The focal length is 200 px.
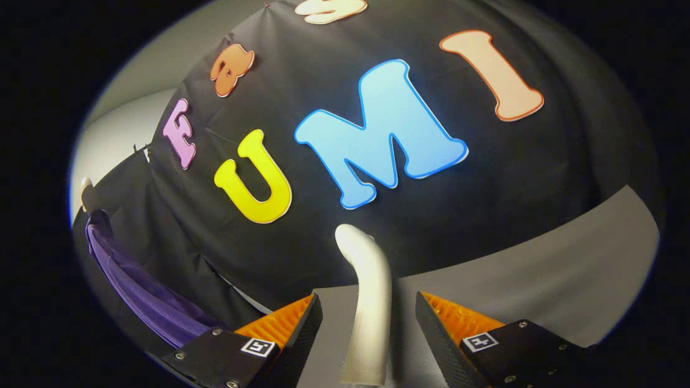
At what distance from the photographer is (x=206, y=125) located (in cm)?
61.5

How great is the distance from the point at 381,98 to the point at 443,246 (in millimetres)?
482

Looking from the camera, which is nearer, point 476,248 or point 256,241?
point 476,248

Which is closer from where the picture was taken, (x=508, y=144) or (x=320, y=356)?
(x=320, y=356)

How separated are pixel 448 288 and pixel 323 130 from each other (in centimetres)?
47.5

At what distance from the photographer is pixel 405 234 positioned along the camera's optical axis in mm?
543

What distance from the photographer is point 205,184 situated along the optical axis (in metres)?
0.72

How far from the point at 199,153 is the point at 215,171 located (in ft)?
0.46

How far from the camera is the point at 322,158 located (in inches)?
21.12

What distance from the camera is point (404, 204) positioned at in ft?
1.68

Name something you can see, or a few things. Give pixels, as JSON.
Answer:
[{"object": "pale curved tube", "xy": [367, 307]}]

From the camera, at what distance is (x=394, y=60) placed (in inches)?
14.28

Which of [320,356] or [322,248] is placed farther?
[322,248]

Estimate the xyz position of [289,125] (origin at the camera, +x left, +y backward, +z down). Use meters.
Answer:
(0.156, -0.526, -0.219)

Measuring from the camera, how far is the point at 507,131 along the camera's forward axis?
1.094ft

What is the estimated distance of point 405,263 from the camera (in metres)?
0.58

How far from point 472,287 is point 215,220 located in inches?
36.82

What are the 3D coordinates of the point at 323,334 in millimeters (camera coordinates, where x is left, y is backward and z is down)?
(38, -224, 228)
